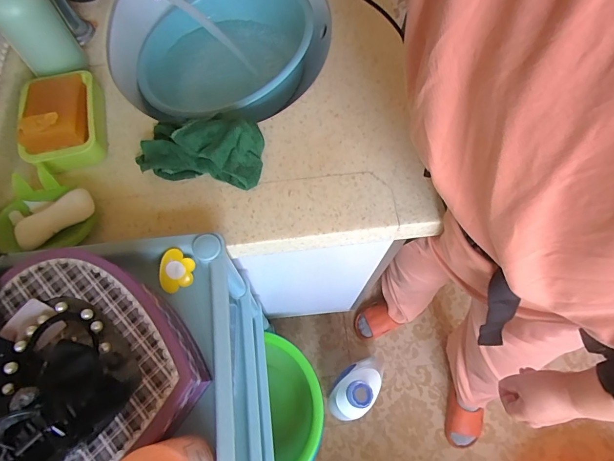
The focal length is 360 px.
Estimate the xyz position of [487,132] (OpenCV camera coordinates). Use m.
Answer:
(0.129, -0.070, 0.256)

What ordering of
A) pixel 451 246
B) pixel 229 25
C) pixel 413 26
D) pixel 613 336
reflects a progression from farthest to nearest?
pixel 229 25
pixel 451 246
pixel 613 336
pixel 413 26

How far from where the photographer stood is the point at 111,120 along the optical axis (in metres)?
0.489

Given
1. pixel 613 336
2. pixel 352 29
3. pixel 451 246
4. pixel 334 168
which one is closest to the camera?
pixel 613 336

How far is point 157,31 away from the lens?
66.0 centimetres

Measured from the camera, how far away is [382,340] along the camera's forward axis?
1.156m

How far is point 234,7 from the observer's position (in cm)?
68.7

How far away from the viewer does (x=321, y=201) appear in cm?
44.3

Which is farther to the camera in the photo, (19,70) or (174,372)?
(19,70)

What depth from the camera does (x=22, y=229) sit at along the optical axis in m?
0.400

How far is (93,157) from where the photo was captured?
44.9 cm

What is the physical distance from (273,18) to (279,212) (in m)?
0.451

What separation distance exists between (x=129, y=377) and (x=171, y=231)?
17.4cm

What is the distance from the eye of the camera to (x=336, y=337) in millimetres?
1159

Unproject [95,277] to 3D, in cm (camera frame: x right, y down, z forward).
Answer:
(-18.2, 4.0, 30.9)

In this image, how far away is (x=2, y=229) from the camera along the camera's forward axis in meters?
0.411

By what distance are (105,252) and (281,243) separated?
0.188 m

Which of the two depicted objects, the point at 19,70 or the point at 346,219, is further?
the point at 19,70

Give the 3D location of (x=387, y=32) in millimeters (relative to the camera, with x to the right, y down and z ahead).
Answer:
(124, -304, 554)

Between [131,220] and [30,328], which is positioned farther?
[131,220]

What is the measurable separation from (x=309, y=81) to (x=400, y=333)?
33.40 inches

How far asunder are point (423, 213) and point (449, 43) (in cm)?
22.5

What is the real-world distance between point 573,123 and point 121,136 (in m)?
0.490
